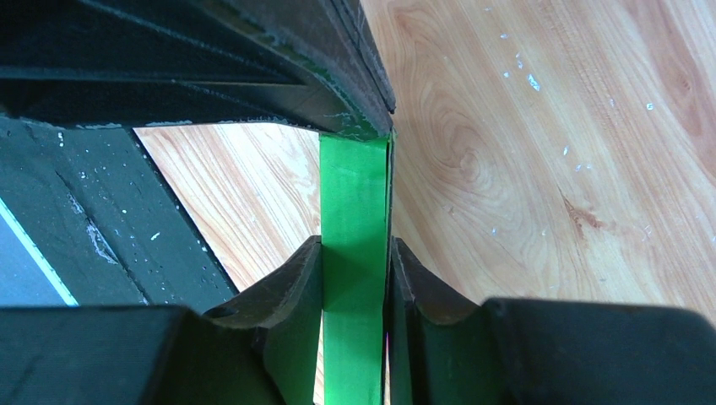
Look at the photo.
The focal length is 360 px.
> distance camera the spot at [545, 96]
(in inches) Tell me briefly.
The spot at [545, 96] appears at a camera distance of 7.0 in.
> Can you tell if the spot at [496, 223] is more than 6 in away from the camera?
yes
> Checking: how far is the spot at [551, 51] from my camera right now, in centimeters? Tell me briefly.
The distance between the lens and the spot at [551, 51] is 17.1 cm.
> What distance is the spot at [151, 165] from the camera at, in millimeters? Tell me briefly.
Relative to the camera, the spot at [151, 165] sits at a depth of 229 mm.
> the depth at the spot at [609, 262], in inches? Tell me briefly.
The camera sees the spot at [609, 262] at a depth of 7.5 in.
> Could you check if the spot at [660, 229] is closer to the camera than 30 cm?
yes
